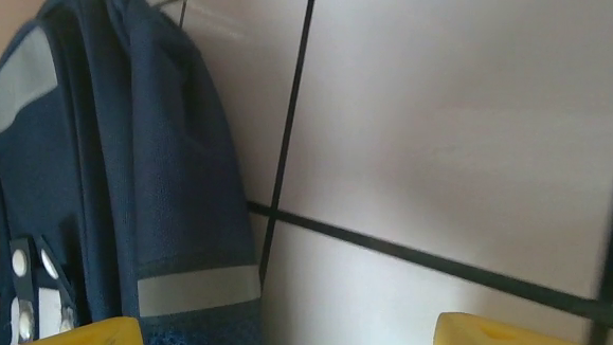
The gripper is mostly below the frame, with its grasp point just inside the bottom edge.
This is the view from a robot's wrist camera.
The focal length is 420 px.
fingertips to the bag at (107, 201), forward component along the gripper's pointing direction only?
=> roughly 0.072 meters
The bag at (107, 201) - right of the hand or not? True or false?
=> false
